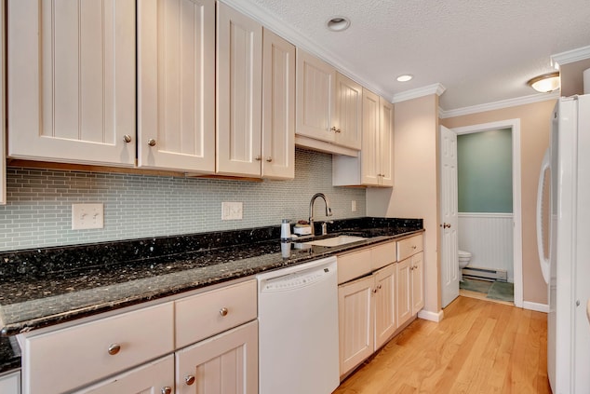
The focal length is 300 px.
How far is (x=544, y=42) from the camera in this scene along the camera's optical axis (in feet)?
6.87

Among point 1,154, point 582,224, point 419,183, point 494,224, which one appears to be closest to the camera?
point 1,154

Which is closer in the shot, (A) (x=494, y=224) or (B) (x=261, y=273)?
(B) (x=261, y=273)

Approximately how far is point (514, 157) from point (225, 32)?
326cm

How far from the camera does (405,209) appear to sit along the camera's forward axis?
310cm

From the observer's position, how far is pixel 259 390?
1285 mm

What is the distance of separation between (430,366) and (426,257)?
1.13m

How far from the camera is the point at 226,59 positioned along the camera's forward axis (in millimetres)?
1505

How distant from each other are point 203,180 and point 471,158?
4.28m

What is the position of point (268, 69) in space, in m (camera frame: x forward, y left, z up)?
(1.73, 0.15, 0.74)

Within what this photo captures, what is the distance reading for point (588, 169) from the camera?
1.55 m

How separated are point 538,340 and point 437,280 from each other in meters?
0.85

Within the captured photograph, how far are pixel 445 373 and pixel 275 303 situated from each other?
147 cm

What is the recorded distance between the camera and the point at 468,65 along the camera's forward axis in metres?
2.46

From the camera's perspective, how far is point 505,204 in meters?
4.23

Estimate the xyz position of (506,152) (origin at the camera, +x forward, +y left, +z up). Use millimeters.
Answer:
(4274, -3031, 639)

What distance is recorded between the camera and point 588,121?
156 cm

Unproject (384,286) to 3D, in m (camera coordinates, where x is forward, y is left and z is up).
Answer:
(2.25, -0.68, -0.68)

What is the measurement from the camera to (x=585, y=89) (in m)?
1.98

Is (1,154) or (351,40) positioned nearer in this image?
(1,154)

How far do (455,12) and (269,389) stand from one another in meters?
2.26

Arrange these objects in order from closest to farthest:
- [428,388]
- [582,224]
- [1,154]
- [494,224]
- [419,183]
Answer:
[1,154] < [582,224] < [428,388] < [419,183] < [494,224]

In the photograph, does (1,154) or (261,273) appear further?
(261,273)
